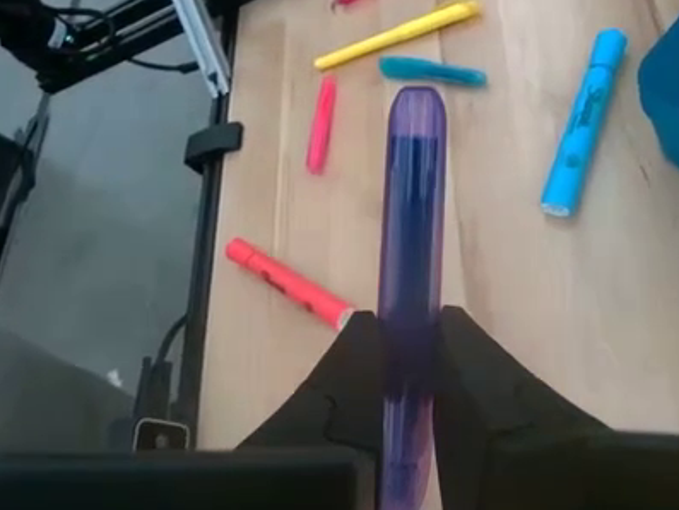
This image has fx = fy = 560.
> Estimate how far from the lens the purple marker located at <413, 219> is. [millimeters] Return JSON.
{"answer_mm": 96}
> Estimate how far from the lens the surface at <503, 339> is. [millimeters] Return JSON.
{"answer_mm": 309}
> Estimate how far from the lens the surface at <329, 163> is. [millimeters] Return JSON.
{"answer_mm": 420}
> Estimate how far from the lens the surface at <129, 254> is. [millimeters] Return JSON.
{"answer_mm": 1835}
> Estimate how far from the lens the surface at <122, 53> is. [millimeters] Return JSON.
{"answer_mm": 623}
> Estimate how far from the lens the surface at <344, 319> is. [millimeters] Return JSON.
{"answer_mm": 348}
